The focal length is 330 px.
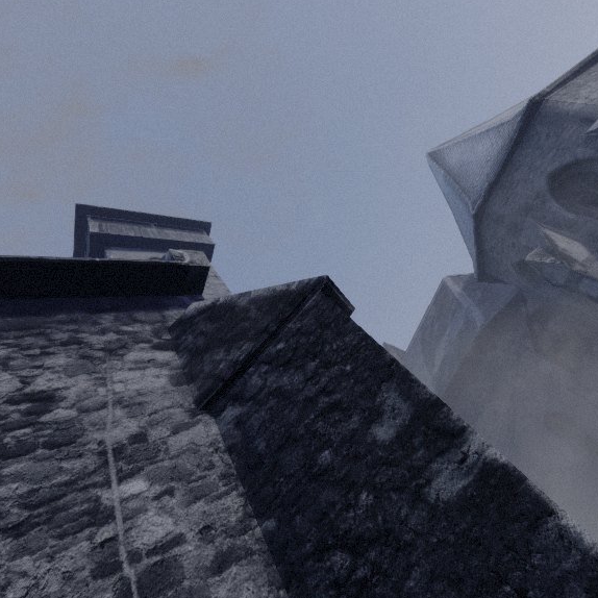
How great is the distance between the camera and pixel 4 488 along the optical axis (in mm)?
2257

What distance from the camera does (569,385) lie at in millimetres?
10142

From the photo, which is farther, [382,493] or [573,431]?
[573,431]

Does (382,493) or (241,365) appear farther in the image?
(241,365)

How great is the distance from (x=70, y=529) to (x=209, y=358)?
5.21 feet

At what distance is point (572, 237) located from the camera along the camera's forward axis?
7.23m

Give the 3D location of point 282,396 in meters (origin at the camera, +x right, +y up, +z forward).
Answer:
(-0.13, -0.81, 2.81)

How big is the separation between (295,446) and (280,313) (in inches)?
46.4

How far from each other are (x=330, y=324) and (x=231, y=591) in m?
1.85

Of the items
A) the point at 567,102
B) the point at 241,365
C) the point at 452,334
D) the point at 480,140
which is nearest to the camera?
the point at 241,365

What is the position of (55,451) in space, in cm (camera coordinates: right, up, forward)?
(-176, -111, 253)

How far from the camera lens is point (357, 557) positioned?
202 centimetres

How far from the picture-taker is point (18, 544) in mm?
2034

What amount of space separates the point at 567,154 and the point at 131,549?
1015 centimetres

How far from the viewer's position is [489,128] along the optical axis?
373 inches

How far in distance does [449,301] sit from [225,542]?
1662cm

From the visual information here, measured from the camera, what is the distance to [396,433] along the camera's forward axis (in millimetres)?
2196

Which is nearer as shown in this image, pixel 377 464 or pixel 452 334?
pixel 377 464

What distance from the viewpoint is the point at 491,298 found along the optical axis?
46.0 feet

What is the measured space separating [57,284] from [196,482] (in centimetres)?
285

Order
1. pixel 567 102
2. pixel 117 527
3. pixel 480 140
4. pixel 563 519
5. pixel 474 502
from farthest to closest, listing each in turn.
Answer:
pixel 480 140, pixel 567 102, pixel 117 527, pixel 474 502, pixel 563 519

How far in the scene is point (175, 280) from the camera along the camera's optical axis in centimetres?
464

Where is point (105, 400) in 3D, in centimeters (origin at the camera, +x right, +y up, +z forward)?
(-169, -89, 302)
